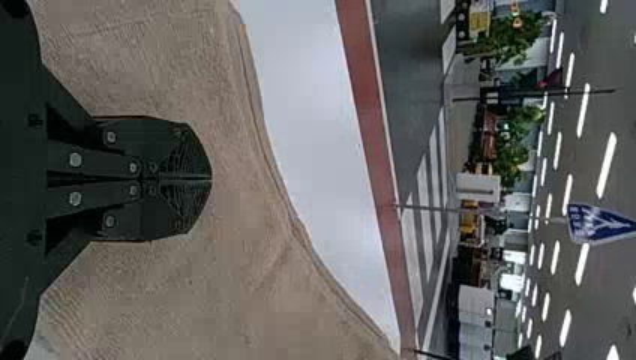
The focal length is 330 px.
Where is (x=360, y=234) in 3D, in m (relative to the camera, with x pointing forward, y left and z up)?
(0.494, -0.065, -0.085)

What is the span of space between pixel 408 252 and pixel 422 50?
285.7 cm

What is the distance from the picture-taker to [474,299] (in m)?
7.75

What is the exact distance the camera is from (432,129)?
18.359 feet

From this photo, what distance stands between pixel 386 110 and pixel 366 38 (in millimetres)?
780

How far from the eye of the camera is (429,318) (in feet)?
20.23

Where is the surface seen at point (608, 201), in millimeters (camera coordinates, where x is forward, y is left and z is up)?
(5579, -5033, -401)

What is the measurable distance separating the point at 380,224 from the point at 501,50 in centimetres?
671.8

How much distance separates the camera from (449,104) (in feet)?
22.01

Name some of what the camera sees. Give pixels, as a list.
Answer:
- towel (255, 299)

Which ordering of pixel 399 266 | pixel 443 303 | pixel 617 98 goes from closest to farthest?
pixel 399 266 < pixel 617 98 < pixel 443 303

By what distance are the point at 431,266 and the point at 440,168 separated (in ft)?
6.10

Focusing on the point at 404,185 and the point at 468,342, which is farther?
the point at 468,342

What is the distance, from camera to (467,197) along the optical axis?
7.43 metres

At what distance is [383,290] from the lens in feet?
1.98

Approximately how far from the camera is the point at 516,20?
771.6 centimetres

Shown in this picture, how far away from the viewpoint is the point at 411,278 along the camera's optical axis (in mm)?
4615

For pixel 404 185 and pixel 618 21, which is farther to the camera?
pixel 618 21
